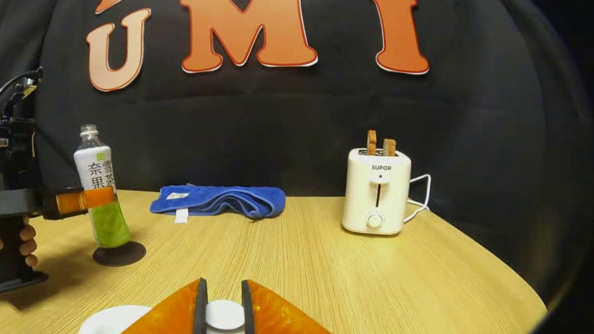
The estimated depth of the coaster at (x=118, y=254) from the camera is 30.2 cm.
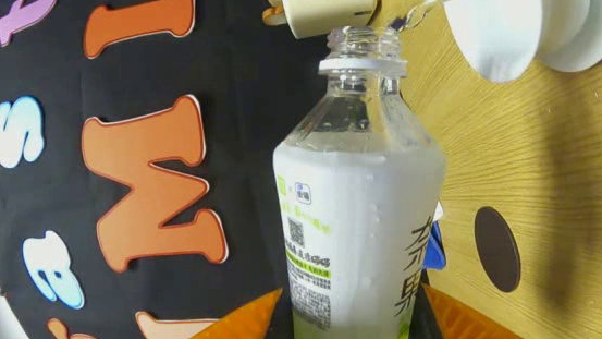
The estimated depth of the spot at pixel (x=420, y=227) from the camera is 9.8 cm.
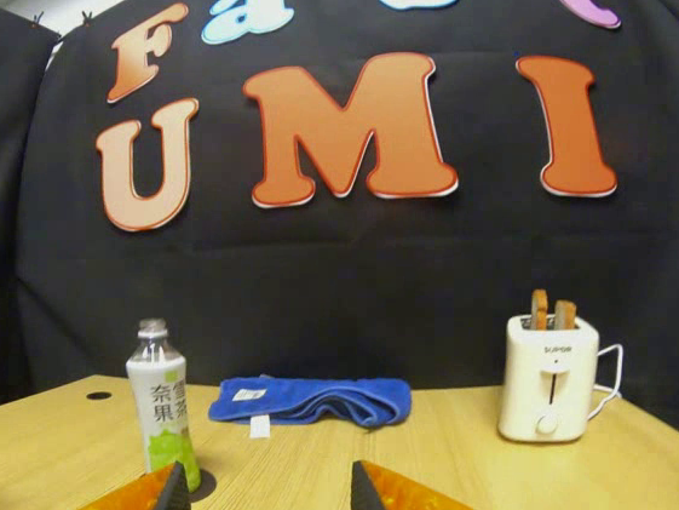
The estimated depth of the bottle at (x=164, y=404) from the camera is 29.7 cm.
